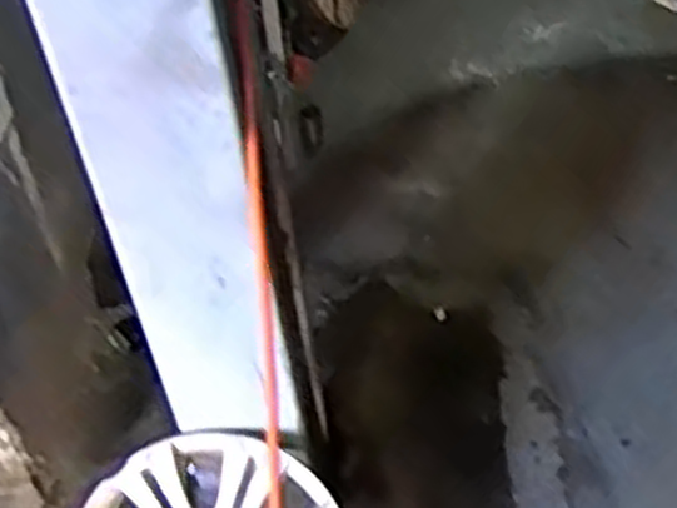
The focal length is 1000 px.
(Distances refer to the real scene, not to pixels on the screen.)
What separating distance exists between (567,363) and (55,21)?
113.7 cm

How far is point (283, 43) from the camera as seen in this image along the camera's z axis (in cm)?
241.0

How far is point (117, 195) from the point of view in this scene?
1.24 meters

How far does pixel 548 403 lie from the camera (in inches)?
71.50

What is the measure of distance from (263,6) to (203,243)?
1.17 metres

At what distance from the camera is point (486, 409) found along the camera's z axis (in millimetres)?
1830

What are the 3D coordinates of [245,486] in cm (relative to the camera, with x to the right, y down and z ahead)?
(-12.7, 33.7, 147.3)

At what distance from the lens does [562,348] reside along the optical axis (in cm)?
189.2

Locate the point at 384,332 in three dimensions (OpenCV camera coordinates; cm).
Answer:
(9.8, 15.6, 197.9)

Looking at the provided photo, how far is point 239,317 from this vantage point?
1.35 metres

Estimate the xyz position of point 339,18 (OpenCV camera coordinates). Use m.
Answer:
(0.020, -0.660, 2.907)

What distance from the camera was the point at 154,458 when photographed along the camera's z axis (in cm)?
152.9

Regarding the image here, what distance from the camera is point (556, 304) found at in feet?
6.44

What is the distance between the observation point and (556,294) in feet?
6.52

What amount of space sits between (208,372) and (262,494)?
0.21 meters
